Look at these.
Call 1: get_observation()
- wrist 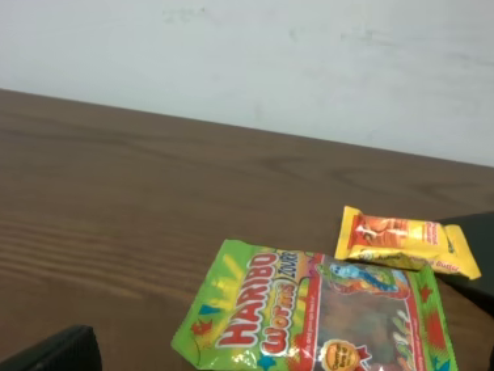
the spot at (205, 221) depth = 16 in
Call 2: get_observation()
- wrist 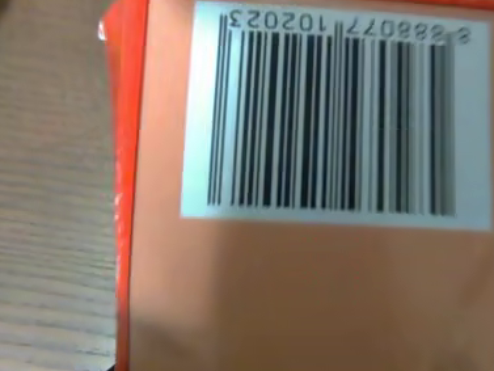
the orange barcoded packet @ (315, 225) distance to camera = 2 in
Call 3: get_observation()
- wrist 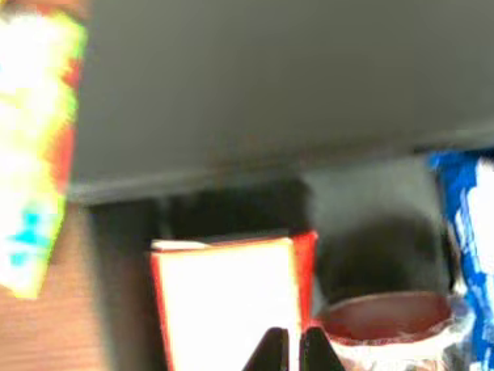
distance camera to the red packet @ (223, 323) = 7 in
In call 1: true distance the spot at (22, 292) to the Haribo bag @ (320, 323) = 8 in
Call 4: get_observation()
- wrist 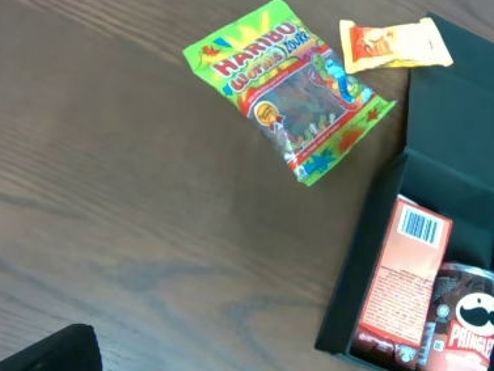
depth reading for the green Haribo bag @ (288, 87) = 17 in
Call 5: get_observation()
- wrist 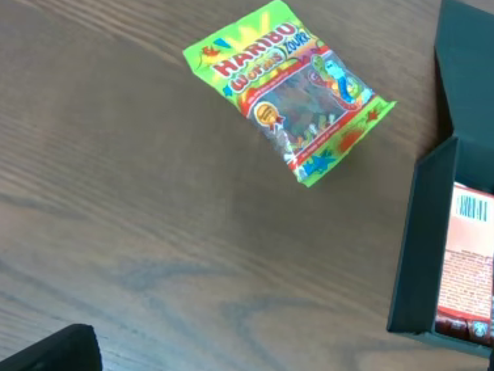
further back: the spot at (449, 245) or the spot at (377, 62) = the spot at (377, 62)
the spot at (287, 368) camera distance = 15 in
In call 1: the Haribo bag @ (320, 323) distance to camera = 11 in
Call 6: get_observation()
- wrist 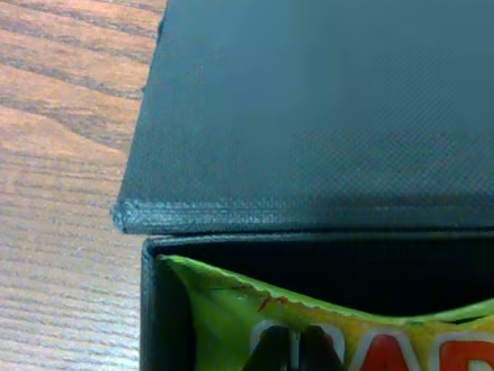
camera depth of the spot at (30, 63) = 7 in
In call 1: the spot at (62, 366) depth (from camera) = 3 in
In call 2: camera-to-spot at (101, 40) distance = 7 in
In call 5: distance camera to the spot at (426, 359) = 15 in
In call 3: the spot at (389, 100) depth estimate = 6 in
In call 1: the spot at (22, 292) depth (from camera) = 13 in
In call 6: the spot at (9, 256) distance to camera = 6 in
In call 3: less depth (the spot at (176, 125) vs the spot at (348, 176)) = the spot at (176, 125)
